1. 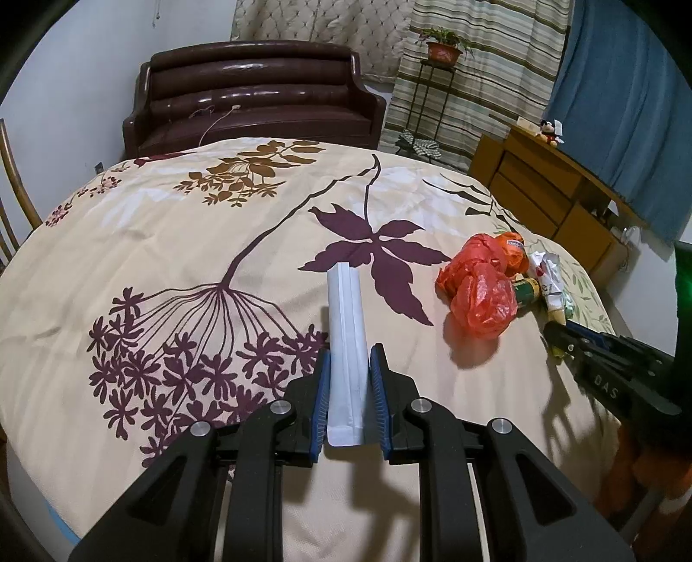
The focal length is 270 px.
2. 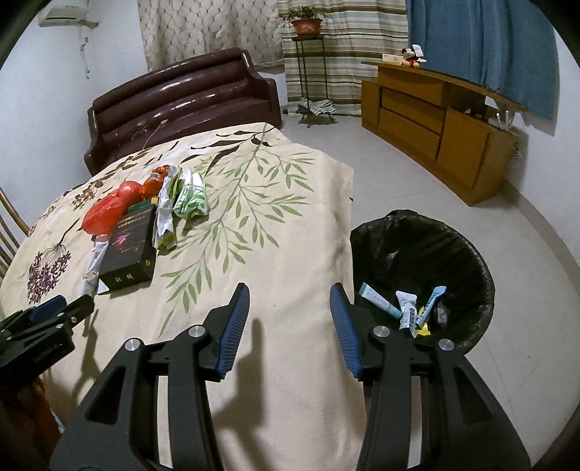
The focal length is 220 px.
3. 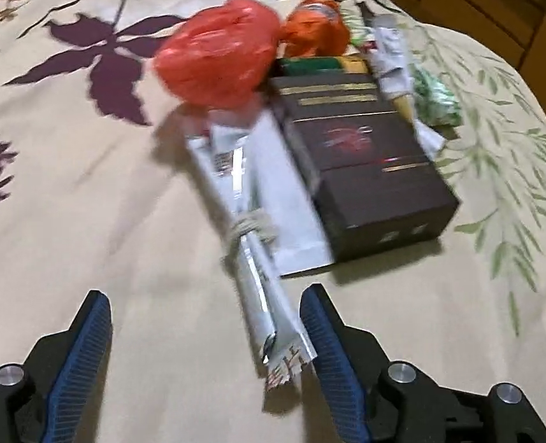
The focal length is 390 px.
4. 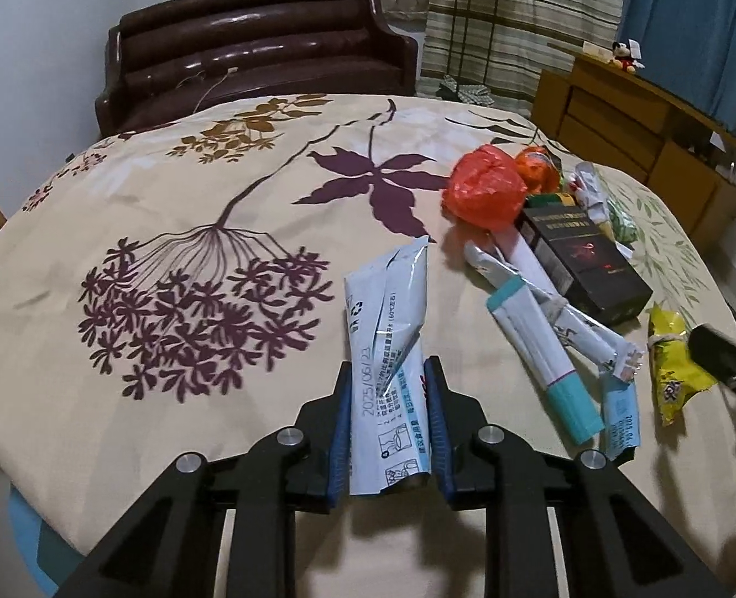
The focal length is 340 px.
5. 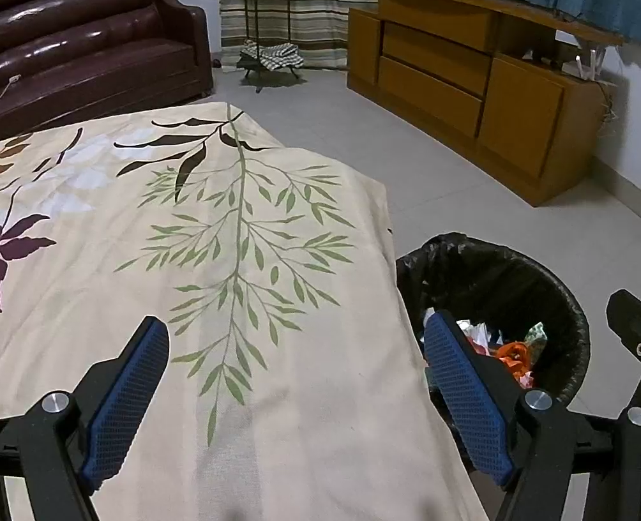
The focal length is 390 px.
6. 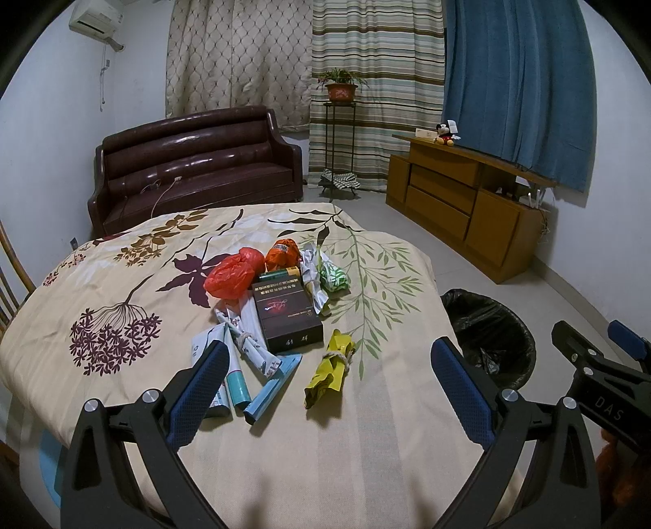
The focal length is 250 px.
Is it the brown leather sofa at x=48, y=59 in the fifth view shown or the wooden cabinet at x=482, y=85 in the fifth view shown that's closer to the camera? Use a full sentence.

Between the brown leather sofa at x=48, y=59 in the fifth view shown and the wooden cabinet at x=482, y=85 in the fifth view shown, the lens is nearest to the wooden cabinet.

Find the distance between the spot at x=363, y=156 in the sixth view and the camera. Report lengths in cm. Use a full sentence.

The camera depth at the spot at x=363, y=156 in the sixth view is 234.3 centimetres.

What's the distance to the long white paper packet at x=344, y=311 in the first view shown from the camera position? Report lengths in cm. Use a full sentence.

The estimated depth of the long white paper packet at x=344, y=311 in the first view shown from the camera is 13.2 centimetres.

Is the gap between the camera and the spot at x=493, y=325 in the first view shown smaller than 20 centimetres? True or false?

true

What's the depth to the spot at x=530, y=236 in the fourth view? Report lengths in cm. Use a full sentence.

The spot at x=530, y=236 in the fourth view is at a depth of 18.9 centimetres.

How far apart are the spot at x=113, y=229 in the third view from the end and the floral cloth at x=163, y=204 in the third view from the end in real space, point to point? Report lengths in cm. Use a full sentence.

The 3D distance between the spot at x=113, y=229 in the third view from the end and the floral cloth at x=163, y=204 in the third view from the end comes to 4.7 centimetres.

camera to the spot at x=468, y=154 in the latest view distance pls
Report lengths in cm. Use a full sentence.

The spot at x=468, y=154 in the latest view lies at roughly 119.5 centimetres from the camera.

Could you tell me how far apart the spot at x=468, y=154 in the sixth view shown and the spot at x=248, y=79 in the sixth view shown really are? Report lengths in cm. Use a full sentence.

The direct distance between the spot at x=468, y=154 in the sixth view shown and the spot at x=248, y=79 in the sixth view shown works out to 223.6 centimetres.

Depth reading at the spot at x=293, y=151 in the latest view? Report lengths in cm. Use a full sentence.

Seen from the camera, the spot at x=293, y=151 in the latest view lies at a depth of 199.8 centimetres.

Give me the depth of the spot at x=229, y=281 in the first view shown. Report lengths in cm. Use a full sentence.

The estimated depth of the spot at x=229, y=281 in the first view shown from the camera is 16.6 centimetres.

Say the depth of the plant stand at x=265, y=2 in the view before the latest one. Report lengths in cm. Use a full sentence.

The distance from the camera to the plant stand at x=265, y=2 in the view before the latest one comes out to 201.0 centimetres.

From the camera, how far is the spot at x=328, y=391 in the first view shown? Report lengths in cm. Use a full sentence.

Seen from the camera, the spot at x=328, y=391 in the first view shown lies at a depth of 10.4 centimetres.

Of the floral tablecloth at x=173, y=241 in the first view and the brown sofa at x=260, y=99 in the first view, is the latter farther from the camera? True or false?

true

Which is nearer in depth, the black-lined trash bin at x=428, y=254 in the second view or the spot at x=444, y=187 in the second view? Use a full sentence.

Depth-wise, of the black-lined trash bin at x=428, y=254 in the second view and the spot at x=444, y=187 in the second view, the nearer is the black-lined trash bin at x=428, y=254 in the second view.

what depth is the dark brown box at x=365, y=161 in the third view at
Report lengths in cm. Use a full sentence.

The distance from the camera to the dark brown box at x=365, y=161 in the third view comes out to 15.0 centimetres.

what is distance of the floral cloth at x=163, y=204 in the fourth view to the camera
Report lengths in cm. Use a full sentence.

The floral cloth at x=163, y=204 in the fourth view sits 22.8 centimetres from the camera.

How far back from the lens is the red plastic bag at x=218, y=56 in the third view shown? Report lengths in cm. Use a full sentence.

The picture puts the red plastic bag at x=218, y=56 in the third view shown at a depth of 14.4 centimetres.

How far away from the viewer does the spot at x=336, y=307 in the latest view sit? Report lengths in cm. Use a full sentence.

The depth of the spot at x=336, y=307 in the latest view is 28.5 centimetres.

